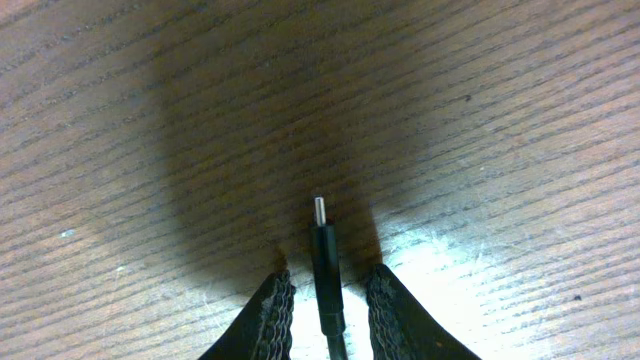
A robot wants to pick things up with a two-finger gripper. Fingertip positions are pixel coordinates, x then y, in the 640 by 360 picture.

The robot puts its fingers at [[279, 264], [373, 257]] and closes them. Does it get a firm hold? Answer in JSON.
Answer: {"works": true}

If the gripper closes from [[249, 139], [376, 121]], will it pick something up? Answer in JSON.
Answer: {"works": false, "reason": "misses"}

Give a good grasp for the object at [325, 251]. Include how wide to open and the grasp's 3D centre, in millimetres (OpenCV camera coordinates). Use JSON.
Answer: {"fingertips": [[273, 262], [380, 254]], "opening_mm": 30, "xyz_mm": [3, 23, 92]}

